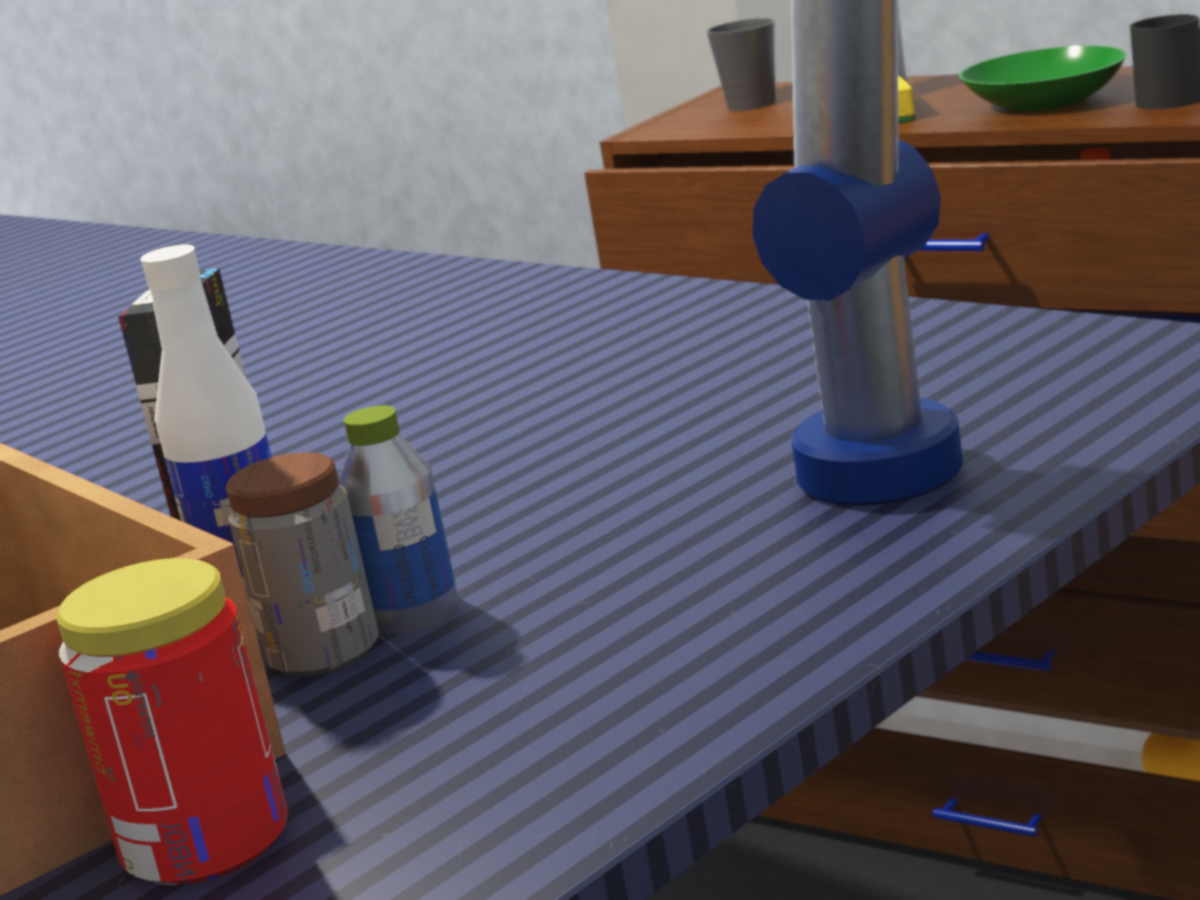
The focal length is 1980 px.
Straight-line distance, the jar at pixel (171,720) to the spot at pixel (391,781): 0.136 metres.
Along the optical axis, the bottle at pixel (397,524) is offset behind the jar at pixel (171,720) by 0.235 metres.
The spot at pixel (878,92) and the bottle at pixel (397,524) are 0.369 metres apart.
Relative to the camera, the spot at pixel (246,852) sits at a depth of 0.922 metres.
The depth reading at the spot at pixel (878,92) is 1.132 metres.
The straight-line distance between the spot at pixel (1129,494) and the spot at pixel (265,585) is 0.504 metres.
